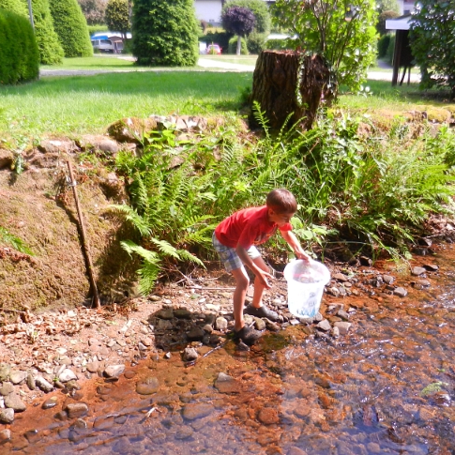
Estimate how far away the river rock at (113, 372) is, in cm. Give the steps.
Endpoints: (103, 371), (124, 371)
Real size ≈ 15.6 cm
Apparent size = 124 − 103 = 21 px
Focal length ≈ 480 px
Depth = focal length × real size / apparent size = 480 × 15.6 / 21 = 356.6 cm
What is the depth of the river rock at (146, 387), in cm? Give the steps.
Endpoints: (136, 386), (159, 386)
Real size ≈ 16.6 cm
Apparent size = 159 − 136 = 23 px
Depth = focal length × real size / apparent size = 480 × 16.6 / 23 = 346.4 cm
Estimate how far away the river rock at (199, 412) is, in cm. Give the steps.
Endpoints: (181, 412), (213, 410)
Real size ≈ 21.5 cm
Apparent size = √((213 − 181)² + (412 − 410)²) = 32 px
Depth = focal length × real size / apparent size = 480 × 21.5 / 32 = 322.5 cm
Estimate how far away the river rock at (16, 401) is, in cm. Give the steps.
Endpoints: (4, 404), (25, 404)
Real size ≈ 14.1 cm
Apparent size = 25 − 4 = 21 px
Depth = focal length × real size / apparent size = 480 × 14.1 / 21 = 322.3 cm
